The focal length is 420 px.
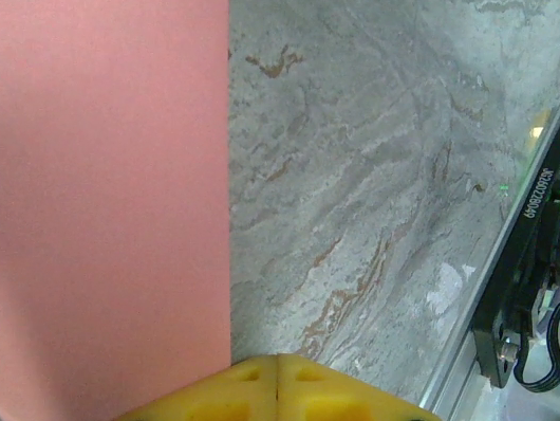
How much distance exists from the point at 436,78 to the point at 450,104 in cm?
1.6

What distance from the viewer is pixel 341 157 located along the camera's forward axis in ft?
0.35

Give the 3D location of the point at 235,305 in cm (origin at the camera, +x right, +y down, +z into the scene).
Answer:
(-0.9, 2.0, 8.5)

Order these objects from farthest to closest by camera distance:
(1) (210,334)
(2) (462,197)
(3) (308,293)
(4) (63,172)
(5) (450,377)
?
1. (5) (450,377)
2. (2) (462,197)
3. (3) (308,293)
4. (1) (210,334)
5. (4) (63,172)

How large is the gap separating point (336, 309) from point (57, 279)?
7.4 centimetres

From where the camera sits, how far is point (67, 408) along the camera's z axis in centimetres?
6.3

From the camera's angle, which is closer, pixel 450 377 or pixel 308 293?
pixel 308 293

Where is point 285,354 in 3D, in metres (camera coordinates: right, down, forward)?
(0.001, 0.031, 0.088)

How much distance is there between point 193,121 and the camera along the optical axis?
0.07m

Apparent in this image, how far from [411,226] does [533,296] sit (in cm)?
14.1

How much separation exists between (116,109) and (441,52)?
0.11 meters

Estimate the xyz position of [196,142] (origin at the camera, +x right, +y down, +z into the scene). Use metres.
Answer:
(-0.015, -0.012, 0.074)

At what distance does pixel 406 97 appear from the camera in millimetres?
125

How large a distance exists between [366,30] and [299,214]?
0.05 meters

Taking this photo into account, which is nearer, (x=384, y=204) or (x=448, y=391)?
(x=384, y=204)

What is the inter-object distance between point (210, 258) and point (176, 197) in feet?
0.05

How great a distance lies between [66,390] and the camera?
0.06 metres

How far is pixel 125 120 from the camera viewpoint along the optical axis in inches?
2.53

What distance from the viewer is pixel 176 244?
73mm

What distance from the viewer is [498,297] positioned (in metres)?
0.21

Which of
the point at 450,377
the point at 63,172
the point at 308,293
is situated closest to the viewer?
the point at 63,172

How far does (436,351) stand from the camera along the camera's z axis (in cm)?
17.7

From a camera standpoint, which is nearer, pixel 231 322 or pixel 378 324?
pixel 231 322
